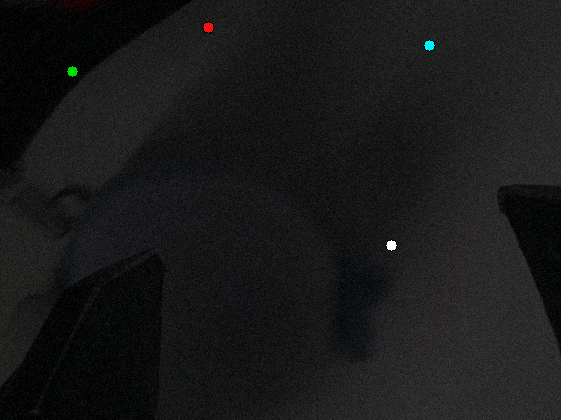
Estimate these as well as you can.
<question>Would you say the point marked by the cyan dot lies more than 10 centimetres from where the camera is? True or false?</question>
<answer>True</answer>
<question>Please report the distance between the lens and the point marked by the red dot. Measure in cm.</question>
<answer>18.9 centimetres</answer>
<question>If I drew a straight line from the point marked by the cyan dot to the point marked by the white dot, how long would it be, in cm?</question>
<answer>7.8 centimetres</answer>
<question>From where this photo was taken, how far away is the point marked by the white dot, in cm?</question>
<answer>18.5 centimetres</answer>
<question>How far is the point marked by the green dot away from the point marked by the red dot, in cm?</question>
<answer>5.0 centimetres</answer>
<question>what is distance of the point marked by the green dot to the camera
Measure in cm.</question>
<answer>18.1 centimetres</answer>
